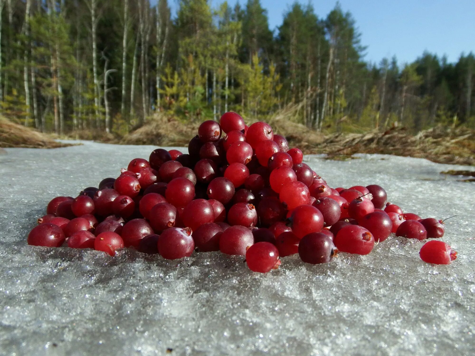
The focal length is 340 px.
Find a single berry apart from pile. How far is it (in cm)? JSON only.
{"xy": [437, 252], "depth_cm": 11.4}
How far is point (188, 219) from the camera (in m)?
0.13
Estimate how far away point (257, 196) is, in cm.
14.1
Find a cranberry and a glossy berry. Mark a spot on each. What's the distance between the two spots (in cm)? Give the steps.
Cranberry: pixel (354, 240), depth ≈ 11.7 cm
Glossy berry: pixel (316, 248), depth ≈ 10.6 cm
Gap in the image plane ≈ 1.5 cm
Depth gap = 11.7 − 10.6 = 1.1 cm
Straight-line distance = √(gap in the image plane² + depth gap²) = √(1.5² + 1.1²) = 1.9 cm
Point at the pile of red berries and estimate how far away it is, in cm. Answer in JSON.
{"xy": [230, 205], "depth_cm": 14.1}
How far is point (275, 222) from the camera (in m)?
0.13
